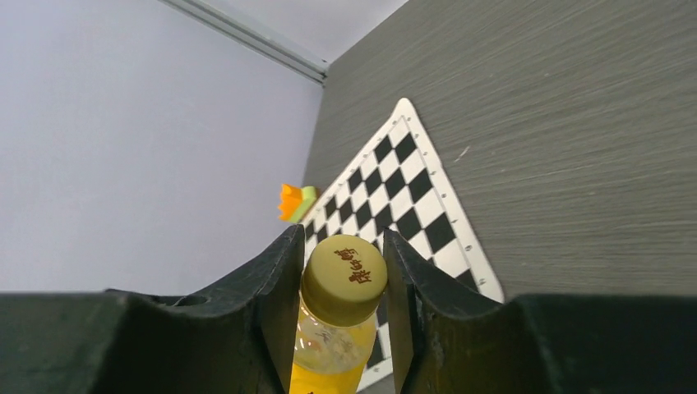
> Could you estimate how far pixel x=570, y=34 is from the camera?
33 centimetres
> From the camera's point of view, is pixel x=24, y=300 or pixel x=452, y=105 farther away?
pixel x=452, y=105
> Is pixel x=420, y=59 farther from the camera than pixel x=170, y=276? Answer yes or no.
no
